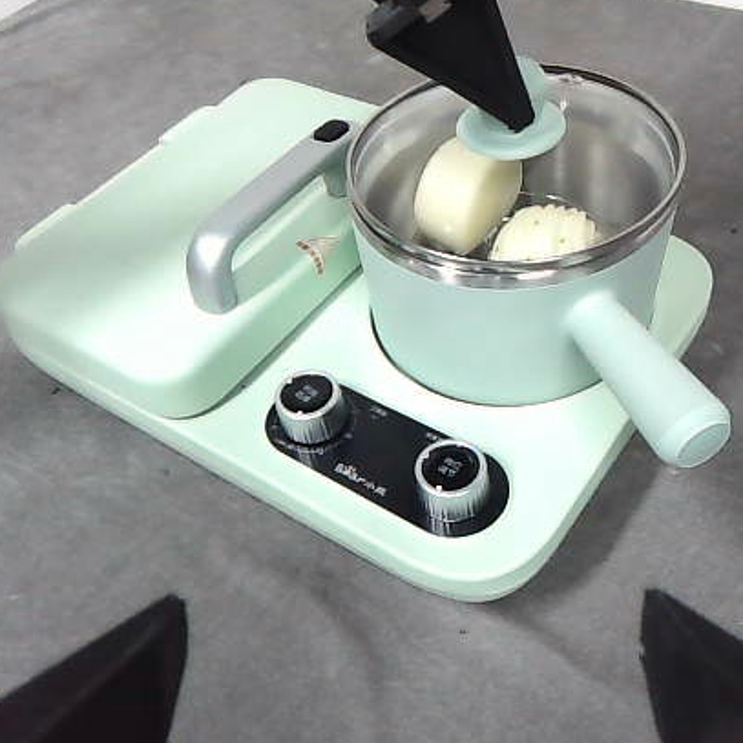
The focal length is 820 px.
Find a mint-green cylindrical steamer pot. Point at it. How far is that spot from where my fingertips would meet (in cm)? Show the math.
Where the fingertips would meet: at (419, 620), depth ≈ 12.3 cm
Mint-green cylindrical steamer pot: at (490, 333), depth ≈ 36.8 cm
Ahead = object depth - fingertip depth = 36.8 - 12.3 = 24.5 cm
Right of the fingertips ≈ 3.4 cm
Down from the fingertips ≈ -7.0 cm
Straight-line distance = √(ahead² + right² + down²) = √(24.5² + 3.4² + (-7.0)²) = 25.7 cm
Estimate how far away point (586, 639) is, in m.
0.388
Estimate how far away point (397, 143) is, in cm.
42.1
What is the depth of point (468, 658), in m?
0.388
